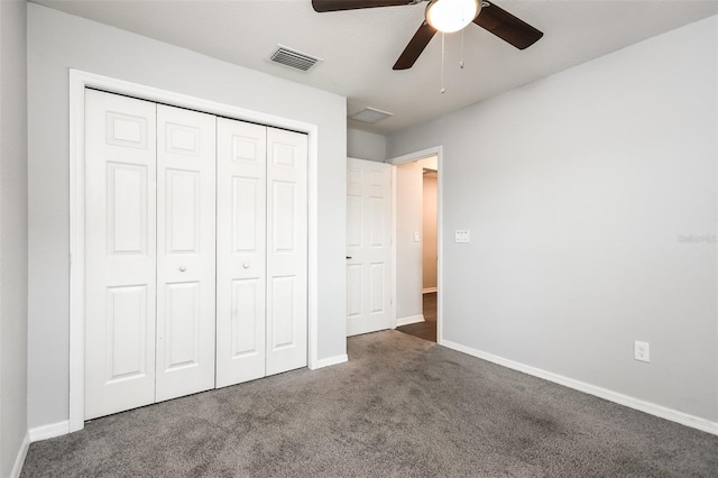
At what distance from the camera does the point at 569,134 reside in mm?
2559

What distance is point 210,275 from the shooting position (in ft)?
8.00

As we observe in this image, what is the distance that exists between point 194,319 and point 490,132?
9.78 ft

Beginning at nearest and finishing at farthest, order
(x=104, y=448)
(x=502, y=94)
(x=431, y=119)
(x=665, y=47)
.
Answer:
1. (x=104, y=448)
2. (x=665, y=47)
3. (x=502, y=94)
4. (x=431, y=119)

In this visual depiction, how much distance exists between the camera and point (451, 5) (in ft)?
4.63

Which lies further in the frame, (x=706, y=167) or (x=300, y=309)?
(x=300, y=309)

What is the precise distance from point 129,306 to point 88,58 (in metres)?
1.54

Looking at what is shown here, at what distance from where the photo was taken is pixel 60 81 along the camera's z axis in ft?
6.26

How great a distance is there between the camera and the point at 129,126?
214 centimetres

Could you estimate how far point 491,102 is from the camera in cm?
309

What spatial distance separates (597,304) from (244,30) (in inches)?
121

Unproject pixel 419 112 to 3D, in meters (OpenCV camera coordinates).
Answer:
(0.63, -1.33, 3.48)

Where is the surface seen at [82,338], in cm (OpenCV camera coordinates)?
(-164, 59, 196)

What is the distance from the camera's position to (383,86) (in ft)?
9.41

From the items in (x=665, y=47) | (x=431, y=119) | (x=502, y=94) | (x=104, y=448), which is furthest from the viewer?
(x=431, y=119)

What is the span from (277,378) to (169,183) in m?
1.68

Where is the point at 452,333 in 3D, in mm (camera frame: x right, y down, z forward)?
(977, 988, 3443)

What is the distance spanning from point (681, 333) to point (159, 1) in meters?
3.65

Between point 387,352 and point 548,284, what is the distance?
5.16ft

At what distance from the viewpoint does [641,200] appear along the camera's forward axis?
7.23 ft

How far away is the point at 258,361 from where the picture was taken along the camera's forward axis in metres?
2.65

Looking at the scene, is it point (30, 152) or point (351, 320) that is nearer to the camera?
point (30, 152)

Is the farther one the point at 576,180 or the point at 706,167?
the point at 576,180
